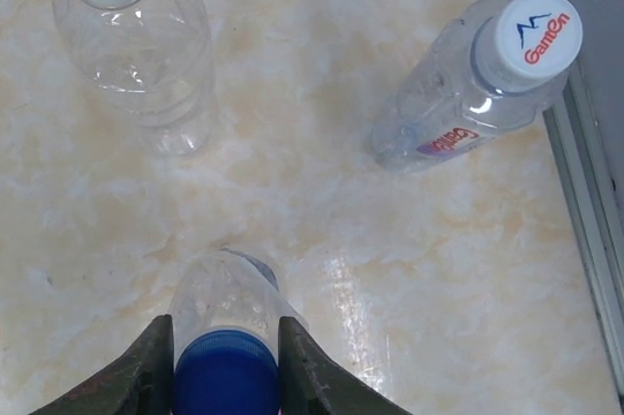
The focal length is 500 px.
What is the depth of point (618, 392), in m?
0.358
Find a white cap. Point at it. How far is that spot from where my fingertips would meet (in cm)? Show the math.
Where the fingertips would meet: pixel (229, 324), depth: about 14.9 cm
White cap: pixel (528, 45), depth: about 17.7 cm
Ahead = object depth - fingertip depth = 17.7 - 14.9 = 2.8 cm
Right of the fingertips: about 10.7 cm
Down from the fingertips: about -9.6 cm
Total distance = sqrt(ahead^2 + right^2 + down^2) = sqrt(2.8^2 + 10.7^2 + (-9.6)^2) = 14.6 cm
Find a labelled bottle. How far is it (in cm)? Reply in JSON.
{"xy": [488, 78], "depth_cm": 19.1}
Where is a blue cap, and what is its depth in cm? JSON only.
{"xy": [226, 387], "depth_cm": 12.5}
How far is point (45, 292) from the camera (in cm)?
36.2
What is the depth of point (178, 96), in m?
0.238
